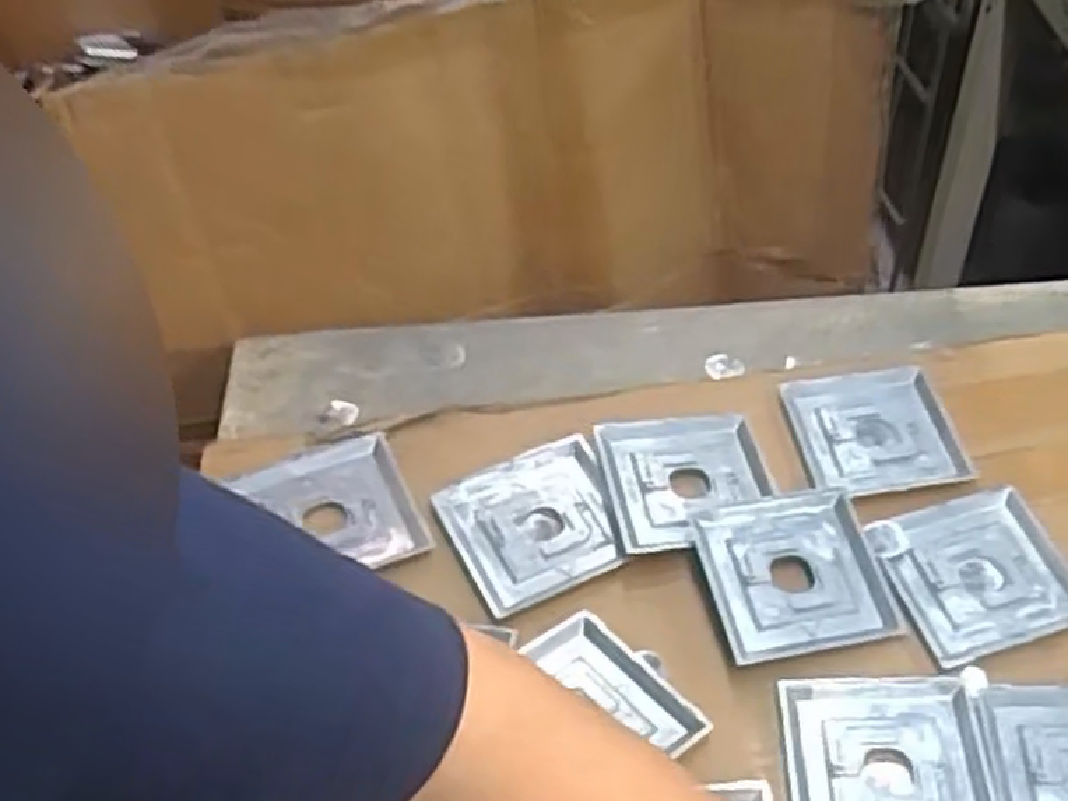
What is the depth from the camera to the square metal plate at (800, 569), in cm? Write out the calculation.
Edges: (710, 595), (874, 558)
True span parallel to the image plane ~ 8.5 cm
Span in the image = sqrt((874 - 710)**2 + (595 - 558)**2) = 168 px
Focal length ~ 1100 px
Depth = focal length * true span / span in the image = 1100 * 8.5 / 168 = 55.7 cm
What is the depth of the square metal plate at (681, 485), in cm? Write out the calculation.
Edges: (609, 496), (759, 454)
True span parallel to the image plane ~ 8.5 cm
Span in the image = sqrt((759 - 609)**2 + (496 - 454)**2) = 156 px
Depth = focal length * true span / span in the image = 1100 * 8.5 / 156 = 59.9 cm
